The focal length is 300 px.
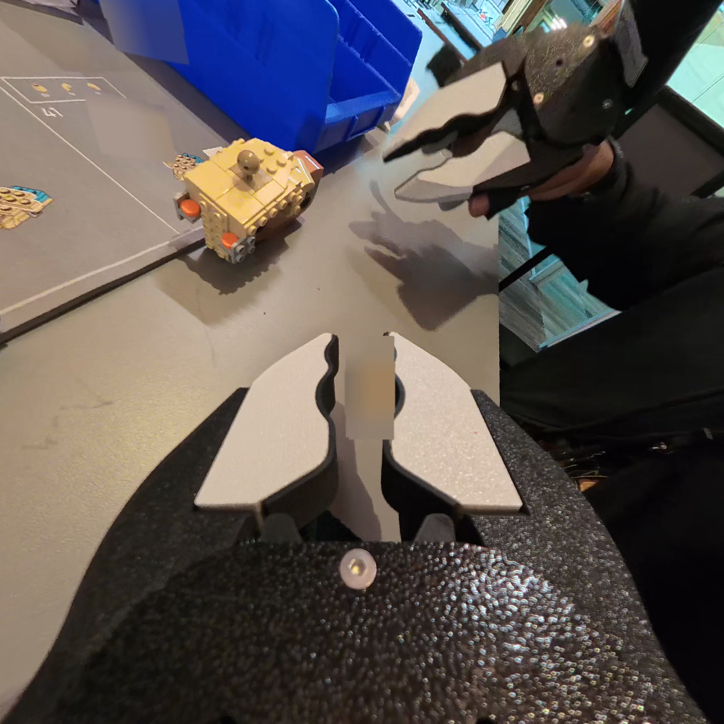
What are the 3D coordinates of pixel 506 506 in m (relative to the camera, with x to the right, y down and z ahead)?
(0.030, 0.030, 0.062)

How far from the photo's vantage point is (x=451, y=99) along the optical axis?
0.686 feet

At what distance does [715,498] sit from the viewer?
0.18m

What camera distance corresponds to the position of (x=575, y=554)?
55 millimetres

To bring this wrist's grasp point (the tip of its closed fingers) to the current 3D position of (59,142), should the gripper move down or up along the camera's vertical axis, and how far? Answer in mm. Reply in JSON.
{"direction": "up", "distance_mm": 103}

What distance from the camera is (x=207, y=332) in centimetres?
15.6

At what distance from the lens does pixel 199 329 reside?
0.15 metres

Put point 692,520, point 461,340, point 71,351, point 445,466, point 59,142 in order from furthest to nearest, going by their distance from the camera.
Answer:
point 461,340 → point 692,520 → point 59,142 → point 71,351 → point 445,466

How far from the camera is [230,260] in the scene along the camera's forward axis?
0.587 feet

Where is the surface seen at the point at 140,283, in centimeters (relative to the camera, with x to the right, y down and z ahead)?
(-11.0, -3.9, 15.0)

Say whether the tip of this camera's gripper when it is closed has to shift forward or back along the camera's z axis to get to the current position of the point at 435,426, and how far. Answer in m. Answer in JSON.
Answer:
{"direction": "back", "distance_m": 0.062}

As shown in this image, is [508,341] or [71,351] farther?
[508,341]

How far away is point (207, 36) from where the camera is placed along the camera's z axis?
0.697ft

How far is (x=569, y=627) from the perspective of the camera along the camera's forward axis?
0.04m

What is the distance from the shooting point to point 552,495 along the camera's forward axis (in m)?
0.06

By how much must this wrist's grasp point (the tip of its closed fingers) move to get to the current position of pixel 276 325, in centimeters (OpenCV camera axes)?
(-5.0, -1.1, 3.7)

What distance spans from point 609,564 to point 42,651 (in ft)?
0.48

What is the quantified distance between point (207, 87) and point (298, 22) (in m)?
0.10

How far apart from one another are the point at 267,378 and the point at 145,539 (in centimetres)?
5.1

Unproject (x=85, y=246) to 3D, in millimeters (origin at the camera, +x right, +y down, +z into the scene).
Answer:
(-128, -53, 140)

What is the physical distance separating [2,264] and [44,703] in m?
0.15

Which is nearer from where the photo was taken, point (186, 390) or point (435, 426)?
point (435, 426)

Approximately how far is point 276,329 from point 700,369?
0.30 metres

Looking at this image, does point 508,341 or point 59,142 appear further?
point 508,341

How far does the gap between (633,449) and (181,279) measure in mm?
326

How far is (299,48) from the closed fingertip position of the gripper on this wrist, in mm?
201

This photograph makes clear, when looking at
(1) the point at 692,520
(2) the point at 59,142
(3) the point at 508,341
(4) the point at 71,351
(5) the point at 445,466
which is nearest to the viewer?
(5) the point at 445,466
